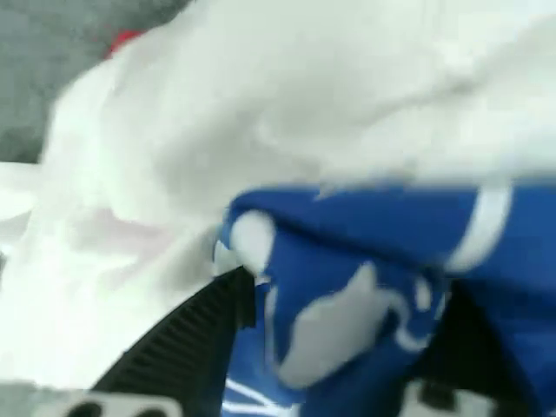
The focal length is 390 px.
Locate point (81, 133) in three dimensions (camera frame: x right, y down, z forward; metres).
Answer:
(-0.085, -0.034, 0.173)

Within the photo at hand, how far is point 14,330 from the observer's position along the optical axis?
20.0cm

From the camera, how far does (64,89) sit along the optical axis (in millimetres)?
175

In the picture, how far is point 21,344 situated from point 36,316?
0.067 ft

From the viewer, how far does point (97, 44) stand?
0.169 m

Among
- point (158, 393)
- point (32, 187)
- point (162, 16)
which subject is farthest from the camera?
point (32, 187)

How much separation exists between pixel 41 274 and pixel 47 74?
92 mm

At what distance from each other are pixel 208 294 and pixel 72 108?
115 mm

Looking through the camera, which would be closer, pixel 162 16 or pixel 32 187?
pixel 162 16

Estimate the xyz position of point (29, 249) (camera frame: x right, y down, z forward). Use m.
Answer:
(-0.118, 0.019, 0.187)

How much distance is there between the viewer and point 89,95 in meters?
0.169

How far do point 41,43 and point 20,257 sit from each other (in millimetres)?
100

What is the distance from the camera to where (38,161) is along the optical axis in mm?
183

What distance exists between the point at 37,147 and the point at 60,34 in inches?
2.02

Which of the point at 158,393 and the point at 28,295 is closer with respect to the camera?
the point at 158,393

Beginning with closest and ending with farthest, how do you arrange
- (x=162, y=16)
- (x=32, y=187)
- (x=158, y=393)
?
(x=158, y=393), (x=162, y=16), (x=32, y=187)

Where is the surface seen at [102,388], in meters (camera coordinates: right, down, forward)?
(-0.034, 0.035, 0.077)

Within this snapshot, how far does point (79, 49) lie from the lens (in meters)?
0.170

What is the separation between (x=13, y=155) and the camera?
18.4cm

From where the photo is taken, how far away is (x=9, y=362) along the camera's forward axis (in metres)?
0.205

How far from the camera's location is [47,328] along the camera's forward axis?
0.196 metres
